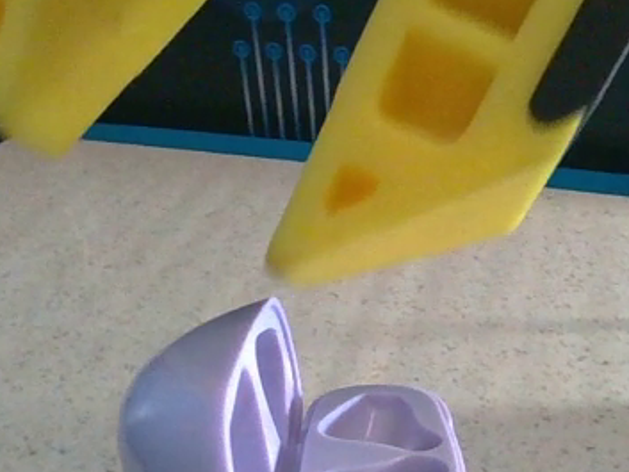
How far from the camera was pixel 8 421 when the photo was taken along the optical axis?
17.30 inches

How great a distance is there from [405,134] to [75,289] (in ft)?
1.711

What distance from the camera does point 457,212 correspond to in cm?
7.9

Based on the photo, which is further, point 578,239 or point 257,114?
point 257,114

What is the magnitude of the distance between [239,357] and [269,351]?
0.056 ft

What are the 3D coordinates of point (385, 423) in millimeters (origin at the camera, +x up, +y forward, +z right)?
(-26, 95, 10)

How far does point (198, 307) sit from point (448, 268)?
193 millimetres

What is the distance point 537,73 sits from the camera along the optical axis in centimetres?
7.1

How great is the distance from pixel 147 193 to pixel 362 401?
615mm

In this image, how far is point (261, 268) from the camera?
560mm

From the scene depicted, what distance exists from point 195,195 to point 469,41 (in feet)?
2.014

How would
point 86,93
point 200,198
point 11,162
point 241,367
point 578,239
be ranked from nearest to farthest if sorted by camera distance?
point 241,367
point 86,93
point 578,239
point 200,198
point 11,162

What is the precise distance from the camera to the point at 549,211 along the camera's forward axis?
0.598 metres

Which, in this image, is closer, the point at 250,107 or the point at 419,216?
the point at 419,216

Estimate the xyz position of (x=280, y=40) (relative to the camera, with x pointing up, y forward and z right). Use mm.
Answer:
(197, 726, -33)

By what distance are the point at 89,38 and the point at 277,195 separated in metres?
0.562

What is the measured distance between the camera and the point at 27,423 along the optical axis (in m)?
0.438

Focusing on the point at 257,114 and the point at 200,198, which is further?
the point at 257,114

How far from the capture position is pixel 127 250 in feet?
1.965

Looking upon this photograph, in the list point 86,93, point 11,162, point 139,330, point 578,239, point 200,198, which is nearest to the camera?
point 86,93

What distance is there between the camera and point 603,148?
2.147 feet

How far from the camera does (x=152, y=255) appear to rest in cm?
58.8

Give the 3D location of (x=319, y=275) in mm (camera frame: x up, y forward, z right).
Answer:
(-5, 86, 1)
